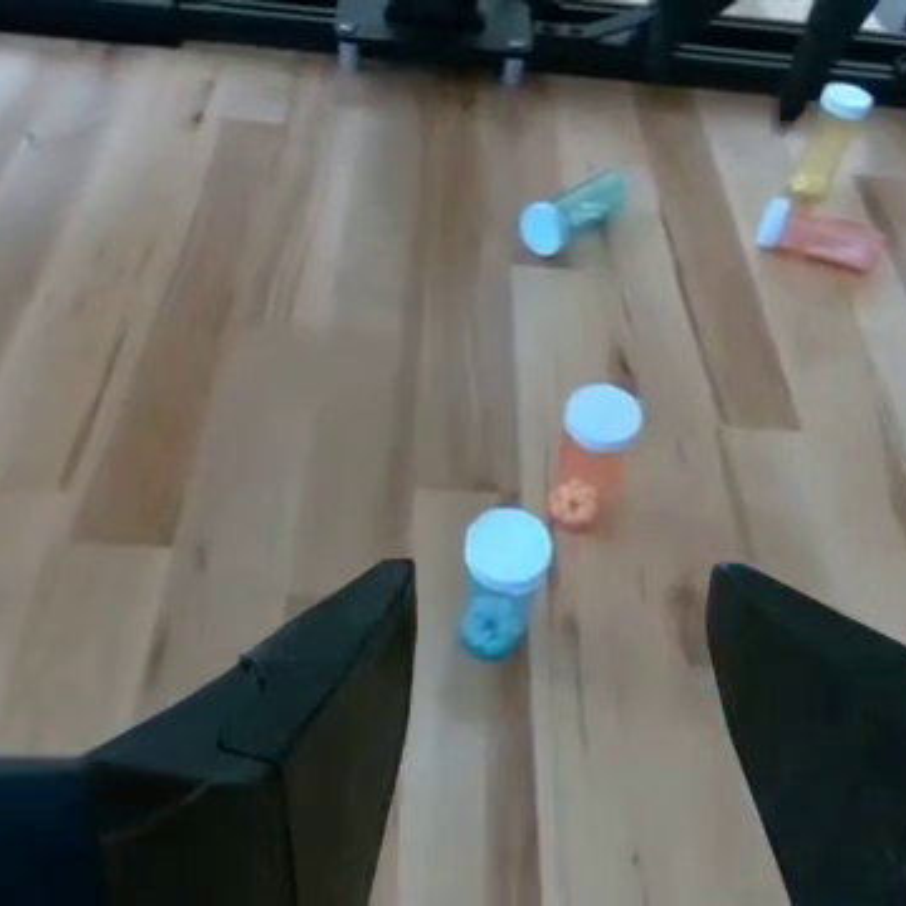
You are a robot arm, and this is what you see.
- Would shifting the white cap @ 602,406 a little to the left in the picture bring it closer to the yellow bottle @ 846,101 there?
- no
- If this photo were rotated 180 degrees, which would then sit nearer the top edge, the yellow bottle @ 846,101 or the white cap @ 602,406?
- the white cap
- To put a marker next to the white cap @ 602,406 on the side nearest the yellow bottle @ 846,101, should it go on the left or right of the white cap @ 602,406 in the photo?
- right
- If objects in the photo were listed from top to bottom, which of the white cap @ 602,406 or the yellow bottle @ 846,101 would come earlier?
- the yellow bottle
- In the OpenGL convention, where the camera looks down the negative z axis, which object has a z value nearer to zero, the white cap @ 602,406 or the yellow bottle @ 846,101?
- the white cap
